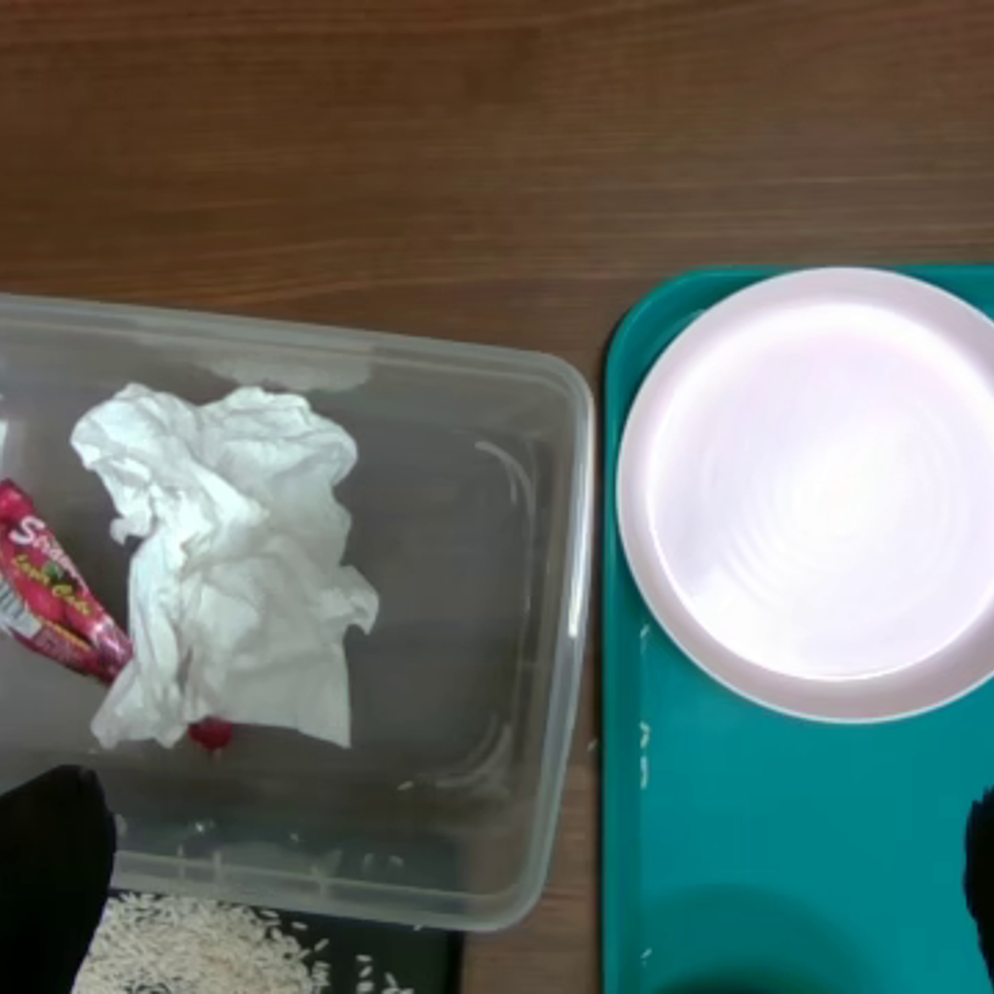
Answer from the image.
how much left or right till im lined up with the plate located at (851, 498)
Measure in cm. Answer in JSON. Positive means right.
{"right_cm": 13.2}
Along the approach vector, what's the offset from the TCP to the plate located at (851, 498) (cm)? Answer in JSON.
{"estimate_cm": 27.5}
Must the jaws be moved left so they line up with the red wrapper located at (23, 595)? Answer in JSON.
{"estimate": true}
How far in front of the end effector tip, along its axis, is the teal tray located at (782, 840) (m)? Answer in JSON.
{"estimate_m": 0.201}
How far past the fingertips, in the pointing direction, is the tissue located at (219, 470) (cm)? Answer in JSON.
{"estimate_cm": 24.6}
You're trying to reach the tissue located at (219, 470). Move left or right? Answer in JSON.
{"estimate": "left"}
